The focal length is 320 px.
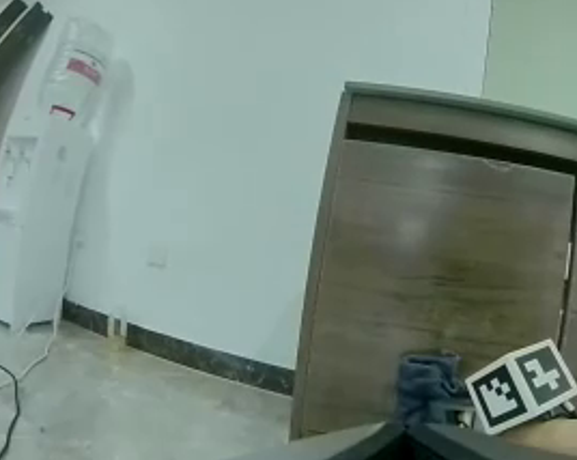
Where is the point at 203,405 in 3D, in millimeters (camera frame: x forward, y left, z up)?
(879, 265, -487)

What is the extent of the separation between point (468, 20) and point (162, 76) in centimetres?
124.5

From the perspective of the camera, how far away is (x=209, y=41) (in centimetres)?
133.8

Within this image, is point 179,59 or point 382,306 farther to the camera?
point 179,59

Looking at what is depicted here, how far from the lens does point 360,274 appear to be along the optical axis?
443mm

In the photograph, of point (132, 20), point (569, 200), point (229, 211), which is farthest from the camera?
point (132, 20)

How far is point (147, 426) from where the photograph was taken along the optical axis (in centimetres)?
71.8

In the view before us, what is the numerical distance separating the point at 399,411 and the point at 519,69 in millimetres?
1367

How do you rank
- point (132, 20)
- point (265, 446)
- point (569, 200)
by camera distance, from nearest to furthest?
point (569, 200)
point (265, 446)
point (132, 20)

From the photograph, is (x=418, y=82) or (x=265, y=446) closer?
(x=265, y=446)

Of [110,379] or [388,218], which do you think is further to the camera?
[110,379]

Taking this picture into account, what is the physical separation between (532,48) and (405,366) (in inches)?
56.17

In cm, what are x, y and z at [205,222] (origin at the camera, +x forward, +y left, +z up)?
(121.1, 29.7, 2.9)

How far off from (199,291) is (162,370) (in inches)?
12.03

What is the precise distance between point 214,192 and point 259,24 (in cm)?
70.4

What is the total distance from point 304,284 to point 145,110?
1.017 metres

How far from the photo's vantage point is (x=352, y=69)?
1.099m

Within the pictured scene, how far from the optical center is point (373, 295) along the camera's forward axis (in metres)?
0.432

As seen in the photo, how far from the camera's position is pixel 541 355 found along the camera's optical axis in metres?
0.231

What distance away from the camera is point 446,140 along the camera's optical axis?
429 mm

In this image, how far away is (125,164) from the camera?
4.572ft

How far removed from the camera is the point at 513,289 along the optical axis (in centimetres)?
36.4

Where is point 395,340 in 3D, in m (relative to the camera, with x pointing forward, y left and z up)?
(0.413, -0.142, -0.154)
